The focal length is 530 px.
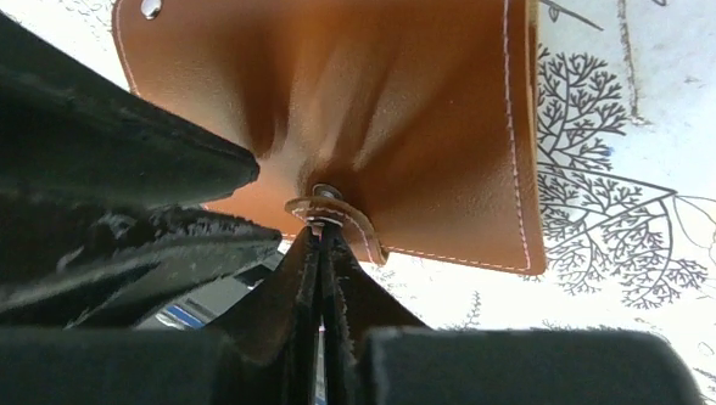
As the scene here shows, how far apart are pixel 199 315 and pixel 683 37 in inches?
8.58

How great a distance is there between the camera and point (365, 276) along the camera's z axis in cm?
10.6

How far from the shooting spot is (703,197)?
11.3cm

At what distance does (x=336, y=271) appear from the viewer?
0.358 feet

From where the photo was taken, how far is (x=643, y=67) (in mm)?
100

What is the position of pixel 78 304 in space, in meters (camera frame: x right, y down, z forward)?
(-0.046, 0.017, 0.083)

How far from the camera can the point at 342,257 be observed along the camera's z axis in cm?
11.8

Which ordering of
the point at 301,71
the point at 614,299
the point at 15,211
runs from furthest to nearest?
the point at 614,299, the point at 301,71, the point at 15,211

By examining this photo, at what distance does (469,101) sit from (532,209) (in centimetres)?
2.8

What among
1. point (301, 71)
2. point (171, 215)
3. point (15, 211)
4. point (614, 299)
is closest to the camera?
point (15, 211)

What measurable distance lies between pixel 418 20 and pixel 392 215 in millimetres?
52

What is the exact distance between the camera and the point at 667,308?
0.137m

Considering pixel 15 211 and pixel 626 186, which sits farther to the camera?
pixel 626 186

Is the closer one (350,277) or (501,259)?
(350,277)

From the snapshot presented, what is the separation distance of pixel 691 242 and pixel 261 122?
0.103 metres

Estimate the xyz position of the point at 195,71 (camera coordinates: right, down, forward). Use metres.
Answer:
(-0.041, -0.033, 0.128)

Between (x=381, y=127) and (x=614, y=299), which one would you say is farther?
(x=614, y=299)

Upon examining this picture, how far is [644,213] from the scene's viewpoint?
0.399ft

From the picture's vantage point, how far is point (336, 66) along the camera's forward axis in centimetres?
11.0

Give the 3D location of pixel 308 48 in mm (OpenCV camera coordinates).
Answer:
(-11, -33, 110)

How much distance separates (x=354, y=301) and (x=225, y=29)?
0.224ft

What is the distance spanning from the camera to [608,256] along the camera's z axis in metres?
0.134

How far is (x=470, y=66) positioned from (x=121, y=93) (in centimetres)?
6.5
